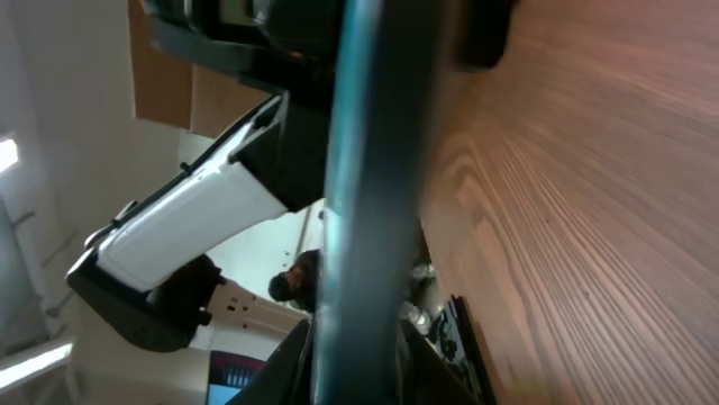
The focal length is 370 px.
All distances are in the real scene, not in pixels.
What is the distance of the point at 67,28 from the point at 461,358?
2894 millimetres

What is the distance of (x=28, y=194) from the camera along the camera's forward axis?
2488mm

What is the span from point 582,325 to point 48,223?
134.19 inches

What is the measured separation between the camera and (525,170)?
0.489 meters

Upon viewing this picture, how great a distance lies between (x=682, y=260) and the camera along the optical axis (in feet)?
0.870

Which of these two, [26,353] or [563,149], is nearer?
[563,149]

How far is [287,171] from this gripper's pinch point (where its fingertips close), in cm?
13.6

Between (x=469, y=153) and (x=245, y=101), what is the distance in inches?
20.26

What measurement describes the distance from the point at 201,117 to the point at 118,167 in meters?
2.198

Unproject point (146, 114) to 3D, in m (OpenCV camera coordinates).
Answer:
(-0.506, -0.210, 0.874)

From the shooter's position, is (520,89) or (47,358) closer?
(520,89)

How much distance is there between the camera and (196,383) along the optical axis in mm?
3407

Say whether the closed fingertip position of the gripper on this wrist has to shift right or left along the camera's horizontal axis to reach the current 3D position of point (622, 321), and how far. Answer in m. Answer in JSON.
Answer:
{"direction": "right", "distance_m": 0.221}

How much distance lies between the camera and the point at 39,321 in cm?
280.2

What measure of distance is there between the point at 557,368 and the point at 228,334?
0.322 metres

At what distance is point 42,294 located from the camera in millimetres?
2748

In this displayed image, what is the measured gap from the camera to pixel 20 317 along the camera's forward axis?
264.9 centimetres

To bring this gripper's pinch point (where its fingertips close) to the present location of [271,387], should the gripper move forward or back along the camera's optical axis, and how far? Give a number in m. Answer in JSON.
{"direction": "back", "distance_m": 0.035}

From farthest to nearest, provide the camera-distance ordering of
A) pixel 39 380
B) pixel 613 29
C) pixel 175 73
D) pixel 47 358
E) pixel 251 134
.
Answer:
pixel 39 380 → pixel 47 358 → pixel 175 73 → pixel 613 29 → pixel 251 134

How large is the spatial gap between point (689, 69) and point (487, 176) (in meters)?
0.309

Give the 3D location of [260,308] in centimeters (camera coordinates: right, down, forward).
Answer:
(-10.0, 11.2, 37.9)

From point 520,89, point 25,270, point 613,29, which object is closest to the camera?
point 613,29

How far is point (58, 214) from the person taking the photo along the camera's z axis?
271.5 cm

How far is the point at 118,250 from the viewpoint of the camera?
0.283m

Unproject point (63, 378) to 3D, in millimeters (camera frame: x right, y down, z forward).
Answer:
(-2582, 1561, 3184)

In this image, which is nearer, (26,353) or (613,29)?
(613,29)

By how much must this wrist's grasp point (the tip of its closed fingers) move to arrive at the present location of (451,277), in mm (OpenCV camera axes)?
(165, 97, 538)
